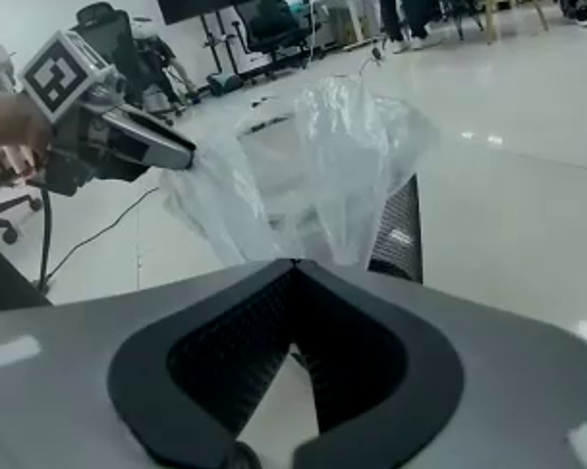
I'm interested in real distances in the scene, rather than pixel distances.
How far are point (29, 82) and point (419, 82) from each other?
1427 mm

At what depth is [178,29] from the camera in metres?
2.88

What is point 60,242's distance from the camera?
911 mm

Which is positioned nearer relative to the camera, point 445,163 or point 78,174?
point 78,174

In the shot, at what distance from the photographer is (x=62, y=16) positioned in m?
2.24

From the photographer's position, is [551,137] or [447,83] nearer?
[551,137]

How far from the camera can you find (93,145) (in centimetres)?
25.5

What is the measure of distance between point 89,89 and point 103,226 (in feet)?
2.72

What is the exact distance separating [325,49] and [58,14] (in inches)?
148.38

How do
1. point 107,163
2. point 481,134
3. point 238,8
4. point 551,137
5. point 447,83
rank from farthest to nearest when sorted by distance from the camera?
point 238,8 → point 447,83 → point 481,134 → point 551,137 → point 107,163

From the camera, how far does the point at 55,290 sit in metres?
0.68

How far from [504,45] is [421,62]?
21.68 inches

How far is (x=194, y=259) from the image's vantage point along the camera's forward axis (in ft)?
2.12

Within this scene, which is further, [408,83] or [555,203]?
[408,83]

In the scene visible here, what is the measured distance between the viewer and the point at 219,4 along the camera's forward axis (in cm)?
264.7

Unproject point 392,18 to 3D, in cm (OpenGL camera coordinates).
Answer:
(81.5, 164.8, -177.6)

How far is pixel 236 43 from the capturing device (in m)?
3.18

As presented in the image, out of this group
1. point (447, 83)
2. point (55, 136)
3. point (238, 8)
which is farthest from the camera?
point (238, 8)

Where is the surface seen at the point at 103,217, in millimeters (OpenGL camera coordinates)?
(-693, 23, -988)

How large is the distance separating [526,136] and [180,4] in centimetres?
357.5

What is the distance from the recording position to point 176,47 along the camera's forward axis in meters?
2.98

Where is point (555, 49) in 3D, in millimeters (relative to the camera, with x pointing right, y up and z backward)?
(1334, 789, -936)

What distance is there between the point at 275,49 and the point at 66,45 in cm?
313.8
